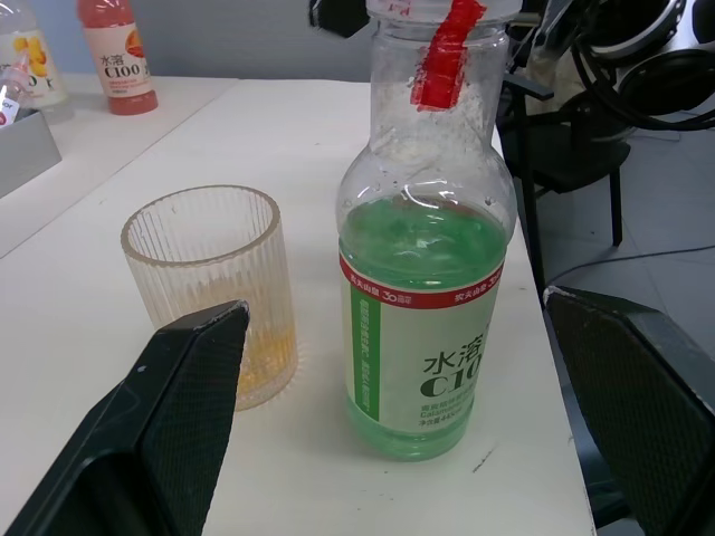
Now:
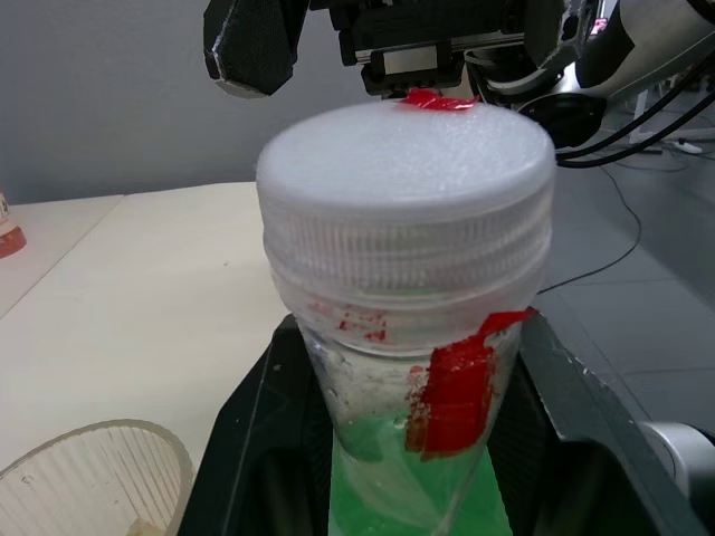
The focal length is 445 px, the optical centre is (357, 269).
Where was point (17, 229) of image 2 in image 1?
[152, 92]
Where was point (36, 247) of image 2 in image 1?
[165, 110]
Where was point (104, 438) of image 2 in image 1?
[223, 196]
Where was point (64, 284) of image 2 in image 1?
[187, 138]
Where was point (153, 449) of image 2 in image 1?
[254, 208]
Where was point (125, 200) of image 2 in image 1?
[241, 83]
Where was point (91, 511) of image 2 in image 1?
[207, 247]
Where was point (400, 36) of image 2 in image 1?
out of view
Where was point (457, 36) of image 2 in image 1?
out of view
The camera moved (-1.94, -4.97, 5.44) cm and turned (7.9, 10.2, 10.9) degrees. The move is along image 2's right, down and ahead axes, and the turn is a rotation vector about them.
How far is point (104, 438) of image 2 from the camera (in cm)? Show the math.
Same point in image 1: (223, 196)
Lens distortion: small
Corrected for the turn = (223, 196) rotated by (-7.9, -10.2, -10.9) degrees = (126, 291)
Shift in y = 291 - 438 = -147 px
Pixels from centre = 291 - 269 = 22 px
Depth = (focal length · move down - pixels from centre · move ahead) / shift = (445 · (-4.97) - 22 · 5.44) / (-147) = (-2211.65 - 119.68) / (-147) = -2331.33 / (-147) = 15.9 cm
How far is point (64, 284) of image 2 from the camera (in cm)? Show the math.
Same point in image 1: (187, 138)
Lens distortion: small
Corrected for the turn = (187, 138) rotated by (-7.9, -10.2, -10.9) degrees = (77, 237)
Shift in y = 237 - 284 = -47 px
Pixels from centre = 237 - 269 = -32 px
Depth = (focal length · move down - pixels from centre · move ahead) / shift = (445 · (-4.97) - (-32) · 5.44) / (-47) = (-2211.65 - (-174.08)) / (-47) = -2037.57 / (-47) = 43.4 cm
